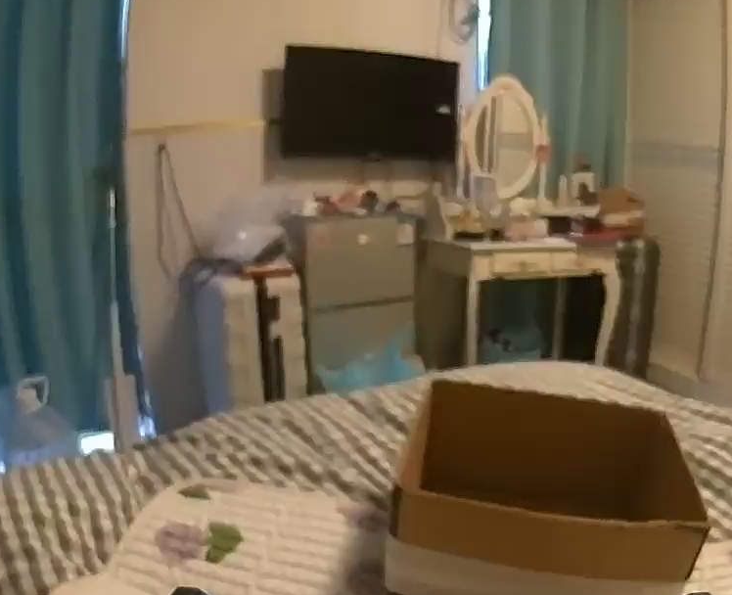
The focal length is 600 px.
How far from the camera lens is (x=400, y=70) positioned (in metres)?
2.255

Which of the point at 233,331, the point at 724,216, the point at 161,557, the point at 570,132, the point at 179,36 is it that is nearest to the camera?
the point at 161,557

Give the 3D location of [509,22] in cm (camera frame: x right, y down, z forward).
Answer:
(57.8, -123.9, 242.7)

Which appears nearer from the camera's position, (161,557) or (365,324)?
(161,557)

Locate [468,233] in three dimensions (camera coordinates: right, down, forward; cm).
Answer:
(38.1, -25.0, 228.1)

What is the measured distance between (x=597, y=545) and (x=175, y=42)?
84.58 inches

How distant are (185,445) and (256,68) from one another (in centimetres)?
182.4

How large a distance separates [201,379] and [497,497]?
1832 millimetres

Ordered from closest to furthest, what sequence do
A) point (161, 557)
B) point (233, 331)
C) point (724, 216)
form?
point (161, 557) < point (233, 331) < point (724, 216)

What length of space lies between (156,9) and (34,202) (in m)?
0.791

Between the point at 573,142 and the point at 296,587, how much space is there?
261.9 centimetres

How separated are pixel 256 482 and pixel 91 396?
180.2 centimetres

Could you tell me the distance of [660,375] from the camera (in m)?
2.616

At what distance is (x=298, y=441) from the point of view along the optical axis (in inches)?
24.24

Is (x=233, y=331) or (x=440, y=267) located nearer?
(x=233, y=331)

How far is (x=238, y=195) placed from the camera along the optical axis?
2.136m

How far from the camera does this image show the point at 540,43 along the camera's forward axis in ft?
8.141

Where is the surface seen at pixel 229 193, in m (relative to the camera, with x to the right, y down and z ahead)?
(-0.493, -0.389, 2.143)

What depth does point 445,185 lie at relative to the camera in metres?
2.461

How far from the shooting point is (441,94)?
7.726 feet

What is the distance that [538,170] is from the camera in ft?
8.425

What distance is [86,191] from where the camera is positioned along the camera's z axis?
1997 mm

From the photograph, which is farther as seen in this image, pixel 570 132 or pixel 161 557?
pixel 570 132
